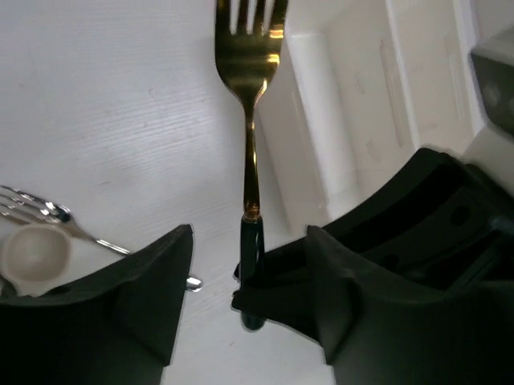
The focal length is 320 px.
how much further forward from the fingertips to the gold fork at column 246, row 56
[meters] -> roughly 0.037 m
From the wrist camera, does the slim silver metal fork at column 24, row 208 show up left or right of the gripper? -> left
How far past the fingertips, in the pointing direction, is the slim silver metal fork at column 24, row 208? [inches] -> roughly 2.8 in
